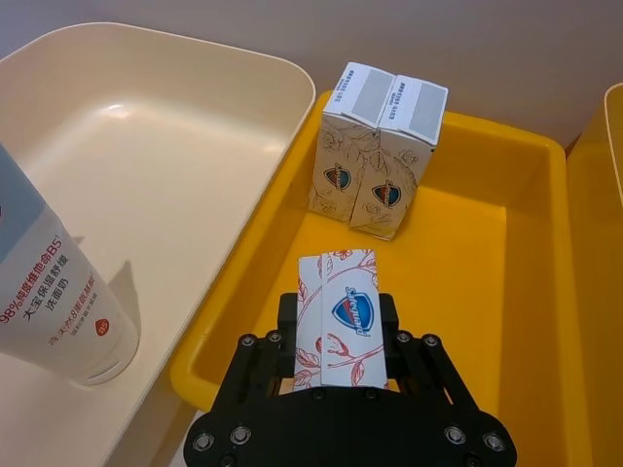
[request] Farther one, the spot at [117, 163] or the spot at [161, 434]?
[reply] spot at [117, 163]
[request] Farther one, the spot at [445, 157] or the spot at [324, 327]?
[reply] spot at [445, 157]
[request] Farther one, the spot at [33, 23] or the spot at [463, 371]?
[reply] spot at [33, 23]
[request] Less than 10 cm from the camera: is that where the spot at [552, 124] is?
[reply] no
[request] Straight-line distance, the spot at [463, 371] to the spot at [117, 163]? Measure in centimeters. Round it. Leave out the unit.
[reply] 33
